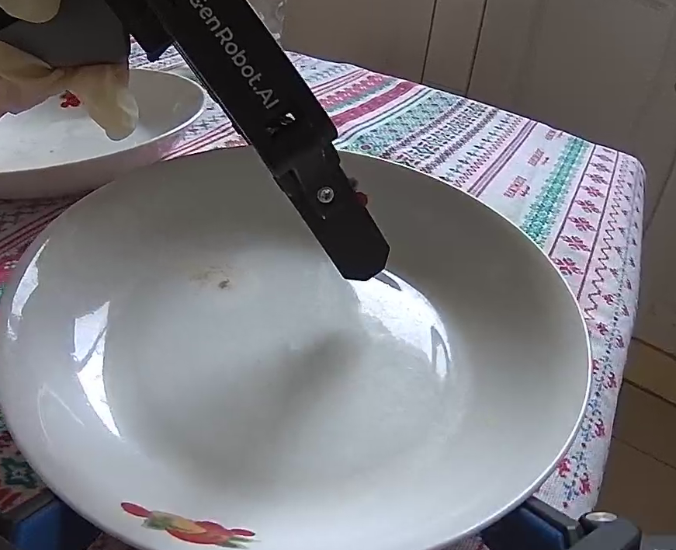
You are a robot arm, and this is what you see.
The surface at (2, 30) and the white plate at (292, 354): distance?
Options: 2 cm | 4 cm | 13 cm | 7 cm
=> 13 cm
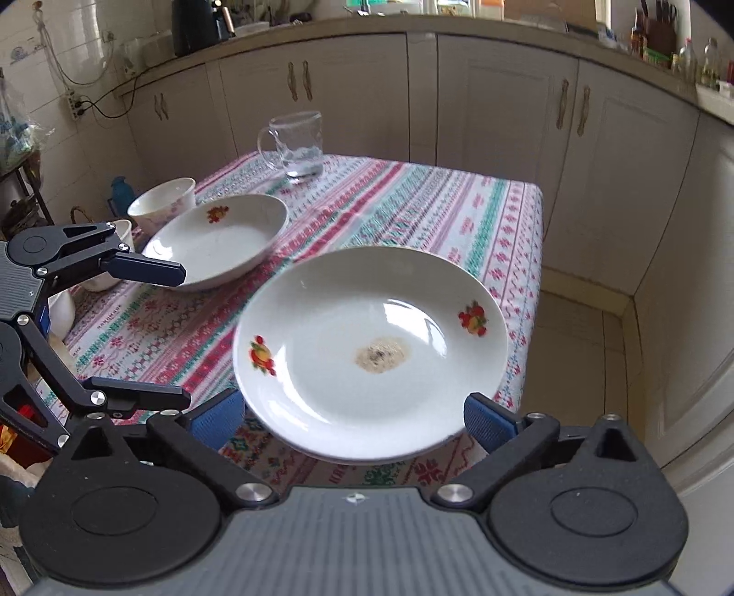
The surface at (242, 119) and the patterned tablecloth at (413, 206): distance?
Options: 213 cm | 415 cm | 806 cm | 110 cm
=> 110 cm
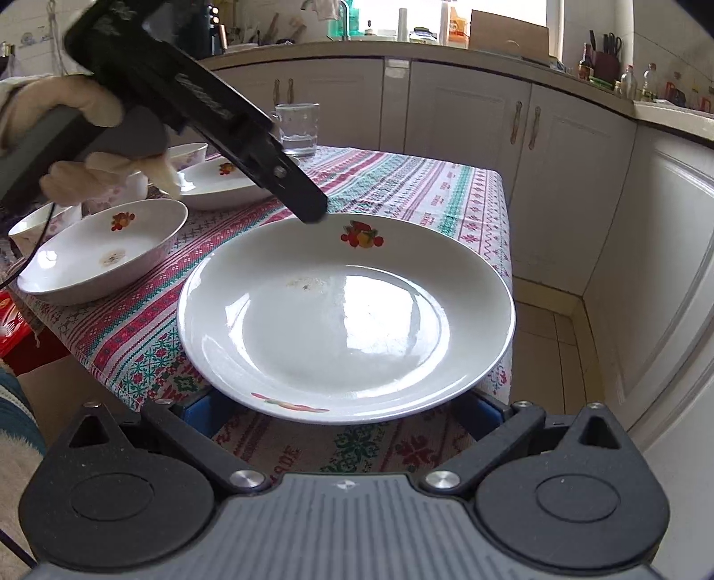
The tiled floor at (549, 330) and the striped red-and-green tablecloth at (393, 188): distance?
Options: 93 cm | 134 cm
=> 93 cm
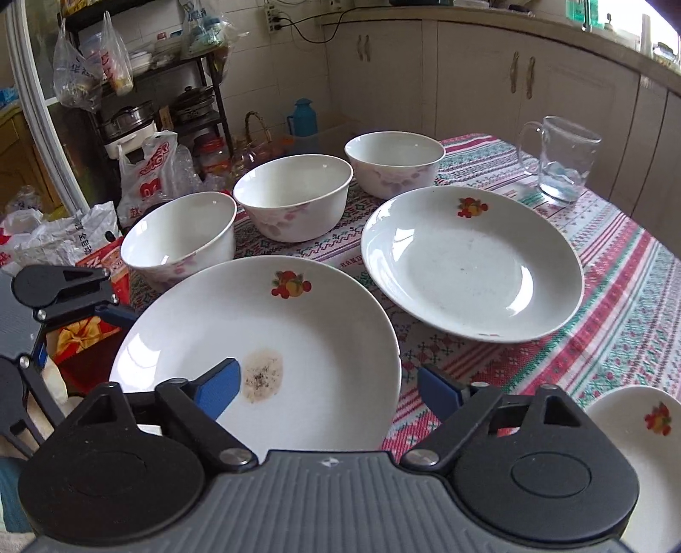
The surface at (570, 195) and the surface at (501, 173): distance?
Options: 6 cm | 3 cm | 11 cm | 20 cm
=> 11 cm
